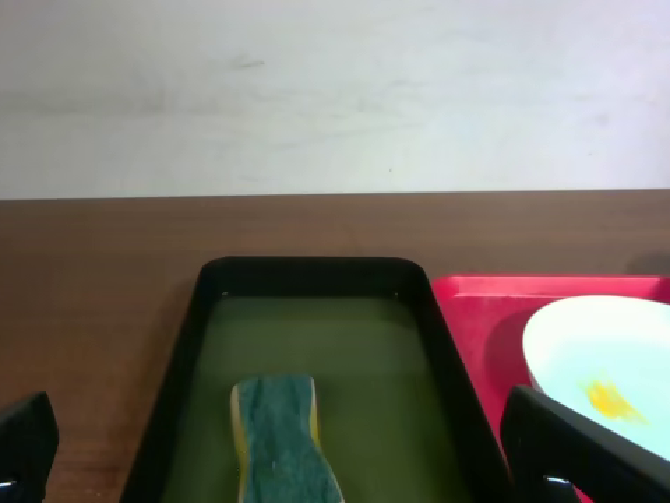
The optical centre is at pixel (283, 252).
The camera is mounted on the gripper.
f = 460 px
Taking the point where the gripper's fingers meet when closed as the origin, give the x, y, z location of the green-topped yellow sponge in centimetres along the camera axes, x right, y down, z forward.
(0.3, 7.9, 14.0)
